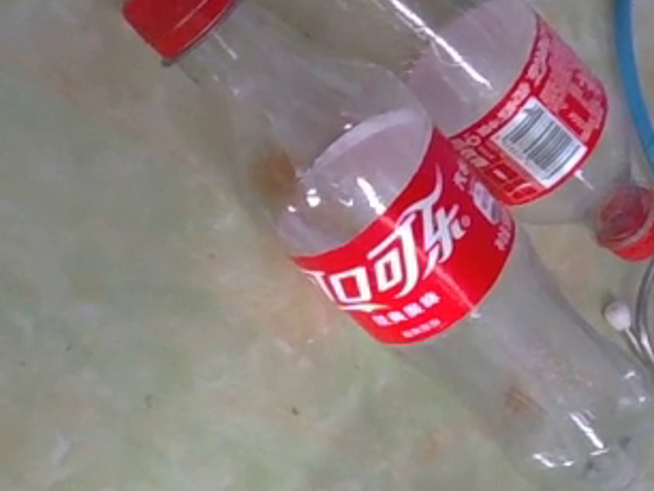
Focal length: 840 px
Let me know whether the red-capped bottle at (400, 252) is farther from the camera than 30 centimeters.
nope
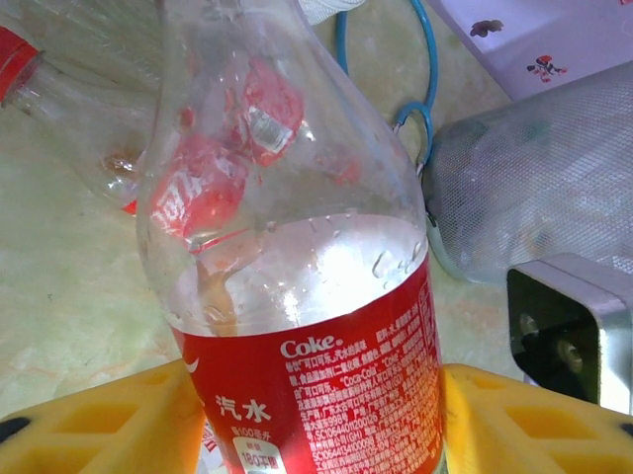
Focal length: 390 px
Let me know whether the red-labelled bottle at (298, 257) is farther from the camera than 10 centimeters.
nope
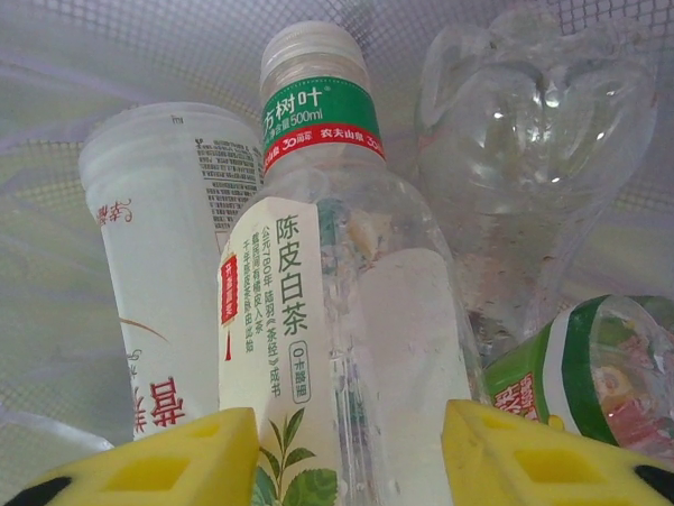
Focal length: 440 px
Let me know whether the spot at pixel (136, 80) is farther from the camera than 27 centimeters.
yep
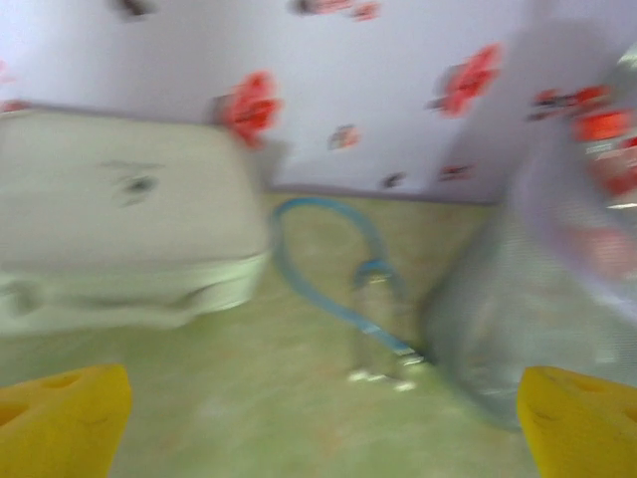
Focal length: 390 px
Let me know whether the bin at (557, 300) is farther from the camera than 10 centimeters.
yep
